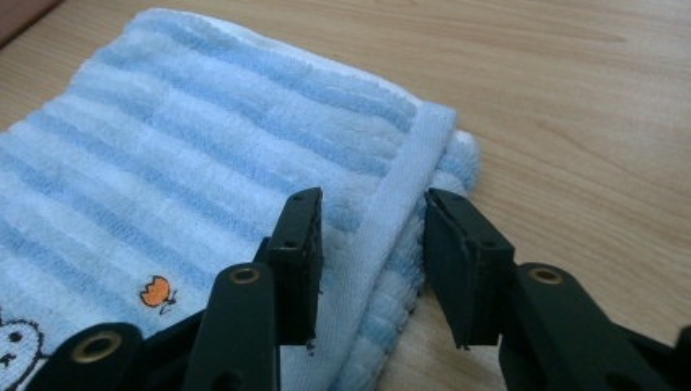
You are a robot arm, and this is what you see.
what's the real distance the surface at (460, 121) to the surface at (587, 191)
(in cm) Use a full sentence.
Going straight from the surface at (460, 121) to the surface at (587, 191) covers 4.9cm.
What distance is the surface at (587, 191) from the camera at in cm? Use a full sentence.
The estimated depth of the surface at (587, 191) from the camera is 11.6cm.
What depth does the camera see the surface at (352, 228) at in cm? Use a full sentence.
The z-distance from the camera to the surface at (352, 228) is 9.9cm.
